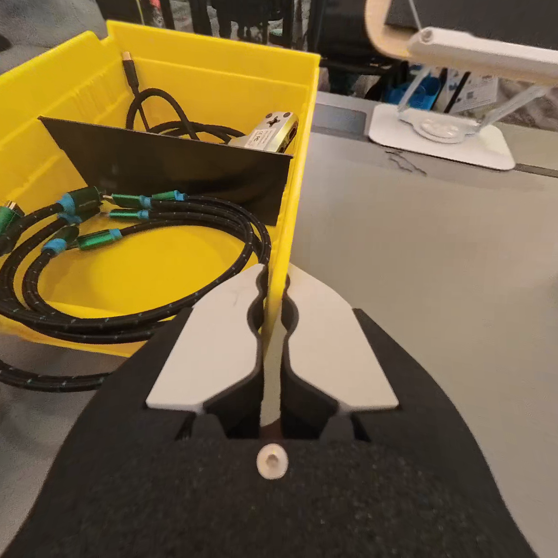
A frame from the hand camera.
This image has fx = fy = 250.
distance the spot at pixel column 43, row 209 and the spot at pixel column 177, row 60
[cm] A rough figure will do.
=> 21
am i right that the spot at pixel column 206, row 385 is further from camera than the spot at pixel column 484, row 232
=> Nope.
How far back from the lens is the spot at pixel column 404, row 398, in cm? A rough figure will do.
=> 6
Find which of the spot at pixel column 218, row 11 and the spot at pixel column 321, row 265 lies farther from the camera.
=> spot at pixel column 218, row 11
Can you tell how far the spot at pixel column 43, row 209 is from the camera, in cm? A rough figure will do.
=> 18
